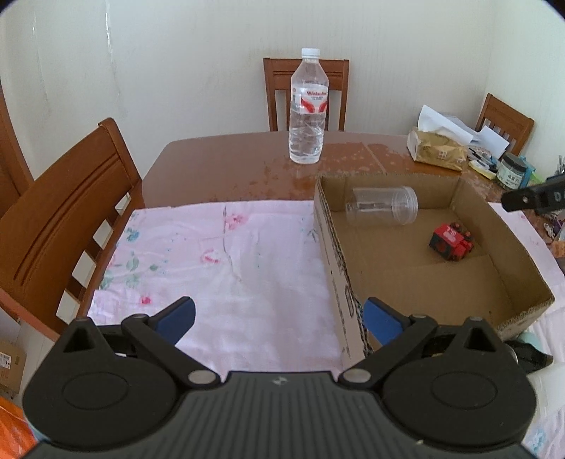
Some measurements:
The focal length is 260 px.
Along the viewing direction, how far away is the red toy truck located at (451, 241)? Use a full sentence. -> In this image, the depth of the red toy truck located at (451, 241) is roughly 27.5 cm.
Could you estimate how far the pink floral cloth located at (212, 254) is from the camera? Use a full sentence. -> The z-distance from the camera to the pink floral cloth located at (212, 254) is 31.5 cm.
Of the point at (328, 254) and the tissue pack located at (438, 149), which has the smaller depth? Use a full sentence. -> Of the tissue pack located at (438, 149) and the point at (328, 254), the one nearer the lens is the point at (328, 254).
